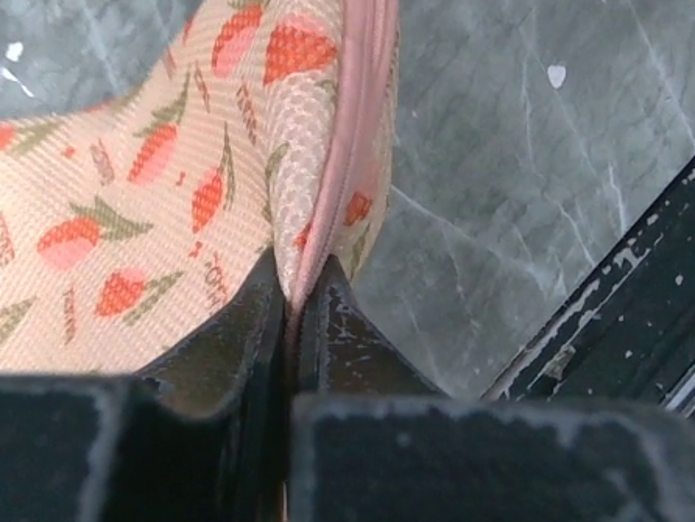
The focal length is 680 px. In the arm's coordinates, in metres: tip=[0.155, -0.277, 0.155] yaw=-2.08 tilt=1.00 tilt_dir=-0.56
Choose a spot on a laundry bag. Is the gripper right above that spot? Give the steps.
Laundry bag: at (64, 229)
Where the gripper would land: (294, 263)
Gap right in the image ≈ -0.089 m
Gap up in the image ≈ 0.011 m
Image right, in the arm's axes = (cos(yaw), sin(yaw)) = (cos(-2.08), sin(-2.08)) = (-0.487, -0.873)
Image up, in the arm's axes = (-sin(yaw), cos(yaw)) = (0.873, -0.487)
Move = gap right · image right + gap up · image up = -0.089 · (-0.487, -0.873) + 0.011 · (0.873, -0.487) = (0.053, 0.072) m
Target = tip + move = (0.155, -0.277) + (0.053, 0.072) = (0.208, -0.205) m
Distance to move = √(0.053² + 0.072²) = 0.089 m
Lined up (within 0.02 m)? 0.089 ≥ 0.02, so no
